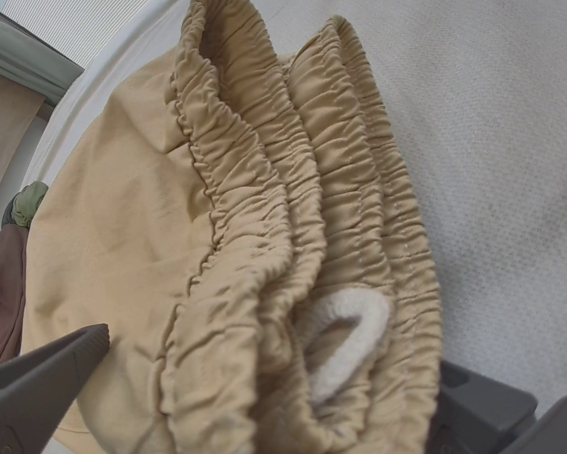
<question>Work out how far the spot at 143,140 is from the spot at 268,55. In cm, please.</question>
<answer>It's about 7.4 centimeters.</answer>
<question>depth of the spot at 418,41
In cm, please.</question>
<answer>It's 9.5 centimeters away.</answer>
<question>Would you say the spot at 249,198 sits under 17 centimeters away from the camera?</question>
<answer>Yes</answer>
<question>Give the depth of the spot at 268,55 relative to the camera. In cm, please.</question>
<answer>Around 7.8 centimeters.</answer>
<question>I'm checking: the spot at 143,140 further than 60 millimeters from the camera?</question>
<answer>Yes</answer>
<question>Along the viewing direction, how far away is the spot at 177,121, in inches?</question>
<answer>Close to 3.4 inches.</answer>
